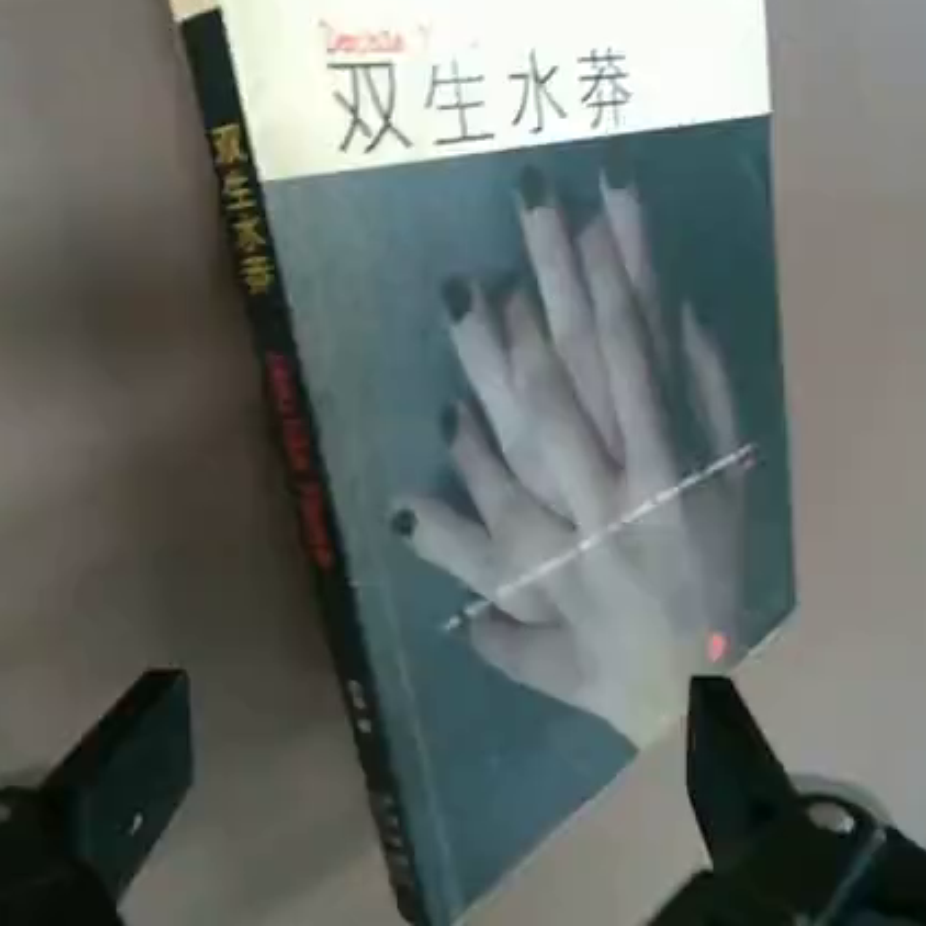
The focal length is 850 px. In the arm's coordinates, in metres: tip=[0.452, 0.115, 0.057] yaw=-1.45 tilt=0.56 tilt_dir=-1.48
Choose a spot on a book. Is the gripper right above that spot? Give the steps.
Book: pixel (494, 422)
Where the gripper would land: (401, 652)
Error right in the picture ≈ 0.027 m
Error up in the picture ≈ 0.043 m
Picture right, in the arm's axes = (cos(yaw), sin(yaw)) = (cos(-1.45), sin(-1.45)) = (0.121, -0.993)
Picture up, in the arm's axes = (-sin(yaw), cos(yaw)) = (0.993, 0.121)
Move = error right × picture right + error up × picture up = 0.027 × (0.121, -0.993) + 0.043 × (0.993, 0.121) = (0.046, -0.022) m
Goal = tip + move = (0.452, 0.115) + (0.046, -0.022) = (0.498, 0.093) m
Length of the move = √(0.046² + (-0.022)²) = 0.051 m
Lined up (within 0.02 m)? 0.051 ≥ 0.02, so no
